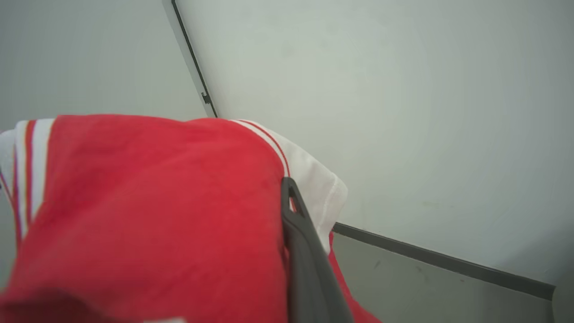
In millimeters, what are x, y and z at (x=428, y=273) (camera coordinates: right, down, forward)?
(371, 251, 569)

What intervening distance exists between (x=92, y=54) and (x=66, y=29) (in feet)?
0.195

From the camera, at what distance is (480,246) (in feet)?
1.551

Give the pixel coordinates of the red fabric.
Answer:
[157, 202]

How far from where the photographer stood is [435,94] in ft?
1.242

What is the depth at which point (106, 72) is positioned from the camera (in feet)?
1.502

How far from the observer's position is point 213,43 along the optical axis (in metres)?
0.638

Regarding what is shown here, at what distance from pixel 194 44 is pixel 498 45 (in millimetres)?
697

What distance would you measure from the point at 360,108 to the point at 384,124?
6.1 cm

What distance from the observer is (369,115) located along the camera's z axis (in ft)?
1.561

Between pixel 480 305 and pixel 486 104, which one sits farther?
pixel 480 305

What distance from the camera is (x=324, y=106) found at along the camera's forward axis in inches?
21.01

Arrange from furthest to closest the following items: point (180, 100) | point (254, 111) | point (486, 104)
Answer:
1. point (254, 111)
2. point (180, 100)
3. point (486, 104)

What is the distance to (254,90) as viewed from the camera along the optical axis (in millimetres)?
656

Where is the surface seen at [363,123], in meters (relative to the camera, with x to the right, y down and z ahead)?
(0.169, -0.125, 0.495)

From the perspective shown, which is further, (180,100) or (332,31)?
(180,100)

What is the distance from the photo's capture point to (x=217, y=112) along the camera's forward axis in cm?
69.3

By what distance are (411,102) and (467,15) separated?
14.4cm
